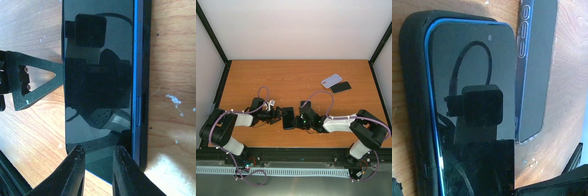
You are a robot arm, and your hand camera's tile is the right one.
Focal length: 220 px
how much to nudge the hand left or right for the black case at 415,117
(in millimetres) Something like 34mm left.
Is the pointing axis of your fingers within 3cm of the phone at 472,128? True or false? true
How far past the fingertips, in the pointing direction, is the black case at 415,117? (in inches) It's 0.4in.
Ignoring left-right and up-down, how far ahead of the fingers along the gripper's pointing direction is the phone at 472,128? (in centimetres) Approx. 2.9cm.
